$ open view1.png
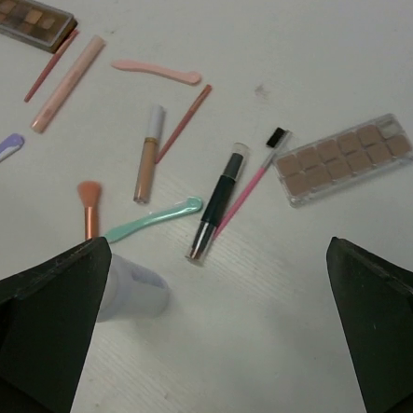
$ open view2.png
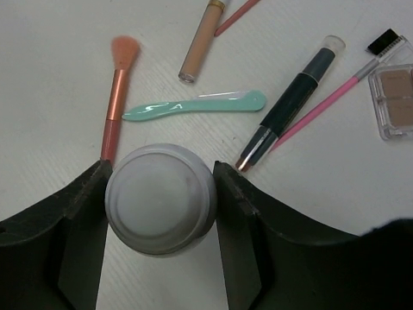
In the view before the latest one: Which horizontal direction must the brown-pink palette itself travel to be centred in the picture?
left
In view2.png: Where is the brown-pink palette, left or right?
right
